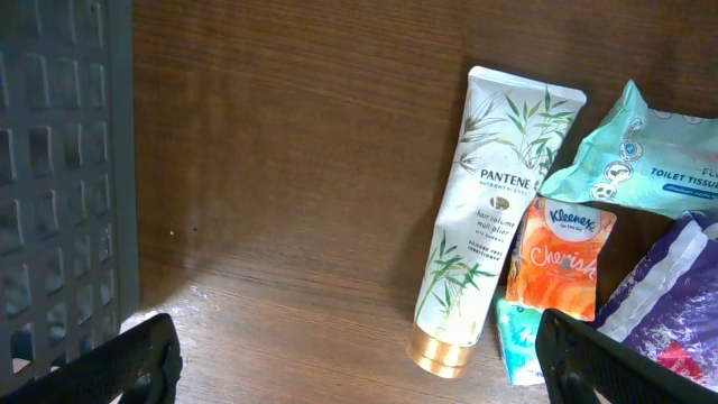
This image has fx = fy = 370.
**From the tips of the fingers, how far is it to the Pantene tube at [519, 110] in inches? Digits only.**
7.8

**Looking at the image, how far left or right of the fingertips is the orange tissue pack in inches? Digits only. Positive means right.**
5.4

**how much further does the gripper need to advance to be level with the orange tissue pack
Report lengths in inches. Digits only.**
5.4

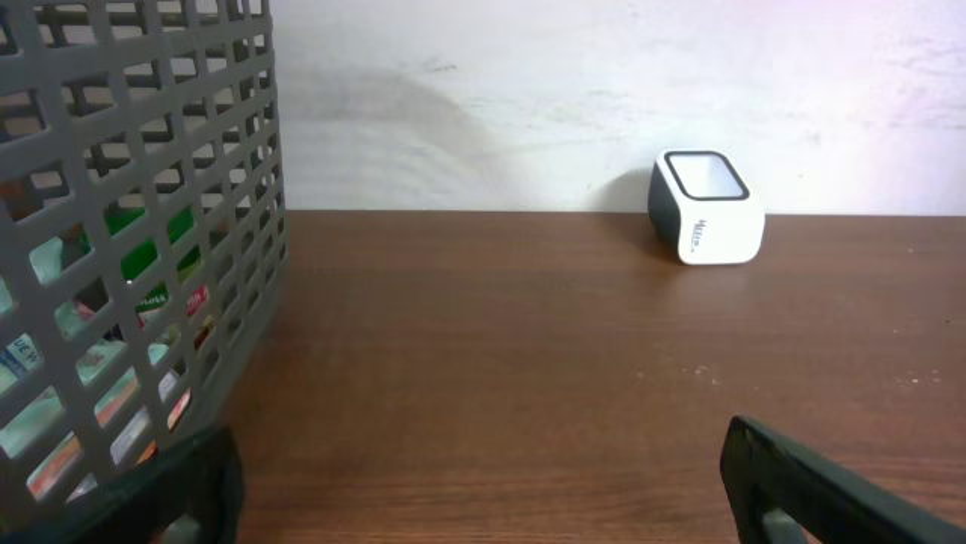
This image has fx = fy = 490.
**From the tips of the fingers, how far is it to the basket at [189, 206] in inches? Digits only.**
9.3

